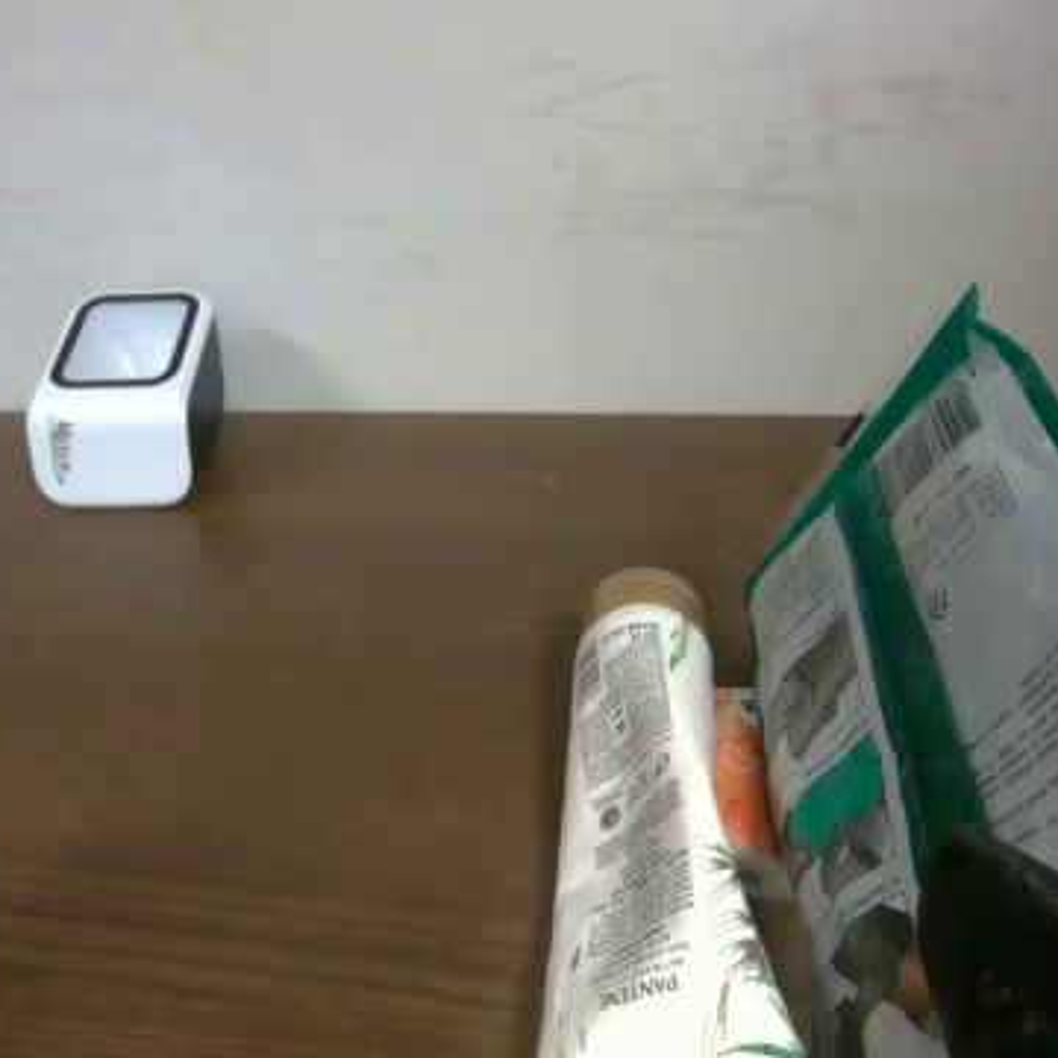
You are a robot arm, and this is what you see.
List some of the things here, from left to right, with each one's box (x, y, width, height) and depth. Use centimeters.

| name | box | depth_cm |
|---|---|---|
| white cube device | [26, 291, 197, 214] | 51.2 |
| white Pantene tube | [538, 570, 264, 488] | 23.1 |

